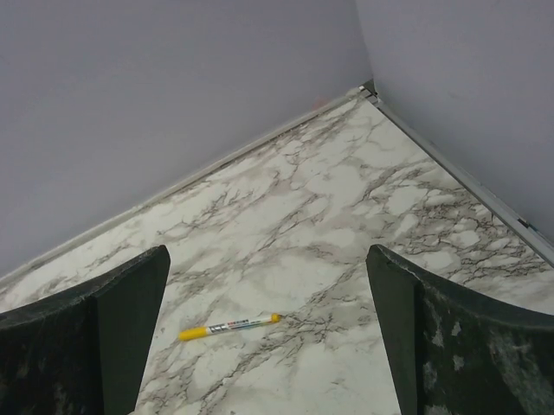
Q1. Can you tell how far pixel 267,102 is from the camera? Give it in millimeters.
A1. 662

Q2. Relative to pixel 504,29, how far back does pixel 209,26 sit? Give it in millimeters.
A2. 221

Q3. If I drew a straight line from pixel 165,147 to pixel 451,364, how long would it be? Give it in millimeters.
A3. 659

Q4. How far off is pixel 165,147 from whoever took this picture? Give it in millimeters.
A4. 661

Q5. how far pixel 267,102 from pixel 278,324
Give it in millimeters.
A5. 429

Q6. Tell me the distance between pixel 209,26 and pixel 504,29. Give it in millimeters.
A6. 417

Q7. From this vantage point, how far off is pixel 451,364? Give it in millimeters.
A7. 77

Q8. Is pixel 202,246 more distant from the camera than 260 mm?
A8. yes

